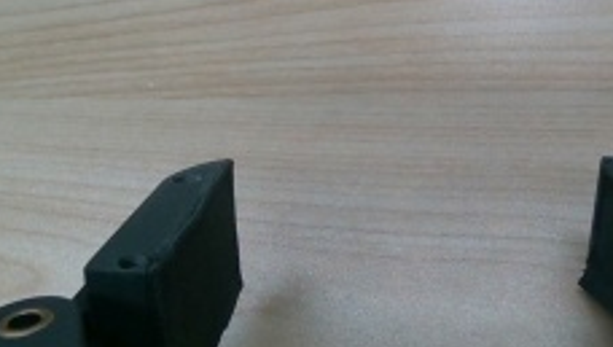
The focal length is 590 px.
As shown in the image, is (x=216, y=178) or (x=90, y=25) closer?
(x=216, y=178)

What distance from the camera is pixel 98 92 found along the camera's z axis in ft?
0.508

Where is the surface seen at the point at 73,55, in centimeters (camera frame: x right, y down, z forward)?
(-6.2, -3.2, 16.4)

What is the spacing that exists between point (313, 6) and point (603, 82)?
75 mm

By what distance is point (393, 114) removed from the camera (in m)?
0.131

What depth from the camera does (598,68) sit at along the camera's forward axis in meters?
0.125

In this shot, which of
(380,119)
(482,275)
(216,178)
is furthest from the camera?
(380,119)

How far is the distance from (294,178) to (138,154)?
0.039m

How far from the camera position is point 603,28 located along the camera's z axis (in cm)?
13.0

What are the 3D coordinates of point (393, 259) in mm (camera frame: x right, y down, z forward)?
(17, 17, 114)

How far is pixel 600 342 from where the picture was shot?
9.7cm

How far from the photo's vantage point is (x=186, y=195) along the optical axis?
0.273ft

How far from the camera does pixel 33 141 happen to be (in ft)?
0.495

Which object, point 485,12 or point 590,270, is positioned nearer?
point 590,270

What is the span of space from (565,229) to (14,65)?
0.147 meters

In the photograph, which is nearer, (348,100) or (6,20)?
(348,100)

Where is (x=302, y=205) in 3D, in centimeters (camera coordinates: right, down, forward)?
(-0.1, 0.7, 12.5)

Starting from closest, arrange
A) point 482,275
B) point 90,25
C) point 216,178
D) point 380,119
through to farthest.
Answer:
point 216,178, point 482,275, point 380,119, point 90,25

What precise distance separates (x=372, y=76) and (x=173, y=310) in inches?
3.31

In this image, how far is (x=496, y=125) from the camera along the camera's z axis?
123 mm

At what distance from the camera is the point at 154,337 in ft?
0.223

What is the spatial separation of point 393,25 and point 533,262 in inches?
2.73
